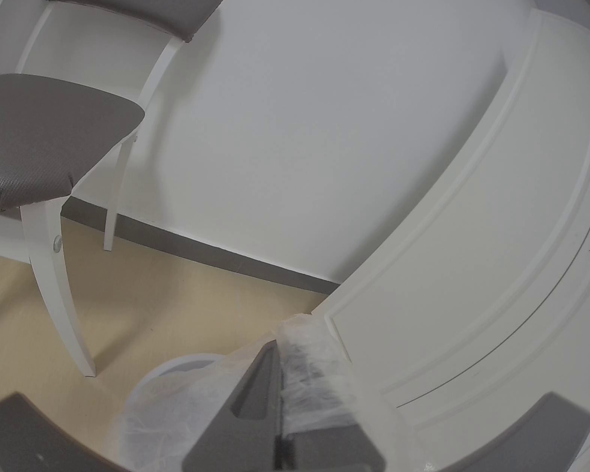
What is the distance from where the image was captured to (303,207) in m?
0.671

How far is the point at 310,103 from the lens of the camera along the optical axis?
1.529 feet

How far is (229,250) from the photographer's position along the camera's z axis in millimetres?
685

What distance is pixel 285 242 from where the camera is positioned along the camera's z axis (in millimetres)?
744

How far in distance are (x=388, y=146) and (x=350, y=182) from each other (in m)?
0.187

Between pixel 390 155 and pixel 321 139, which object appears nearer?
pixel 321 139

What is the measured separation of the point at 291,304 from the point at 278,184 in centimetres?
50.4

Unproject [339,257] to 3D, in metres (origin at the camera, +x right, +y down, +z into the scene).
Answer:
(0.207, 0.098, 0.893)

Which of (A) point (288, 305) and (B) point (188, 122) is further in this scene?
(A) point (288, 305)

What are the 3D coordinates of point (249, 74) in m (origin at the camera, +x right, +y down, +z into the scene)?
(-0.102, -0.394, 0.382)

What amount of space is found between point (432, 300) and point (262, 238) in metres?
0.562

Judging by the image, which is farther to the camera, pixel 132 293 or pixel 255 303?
pixel 255 303

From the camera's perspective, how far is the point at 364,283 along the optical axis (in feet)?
1.860

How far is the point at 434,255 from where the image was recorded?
427mm

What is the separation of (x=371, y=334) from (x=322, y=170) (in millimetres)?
512

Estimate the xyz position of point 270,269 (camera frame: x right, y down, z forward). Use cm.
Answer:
(-10.3, 14.4, 80.8)

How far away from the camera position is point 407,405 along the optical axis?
12.94 inches

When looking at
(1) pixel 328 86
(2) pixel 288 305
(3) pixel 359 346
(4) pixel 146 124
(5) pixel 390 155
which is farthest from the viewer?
(2) pixel 288 305

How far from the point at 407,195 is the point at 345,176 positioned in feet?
1.141

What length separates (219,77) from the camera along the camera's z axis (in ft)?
1.193

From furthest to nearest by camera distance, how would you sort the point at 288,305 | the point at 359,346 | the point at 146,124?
the point at 288,305 > the point at 359,346 > the point at 146,124

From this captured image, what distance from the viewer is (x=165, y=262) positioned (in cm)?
55.8

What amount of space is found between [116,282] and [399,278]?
0.771m
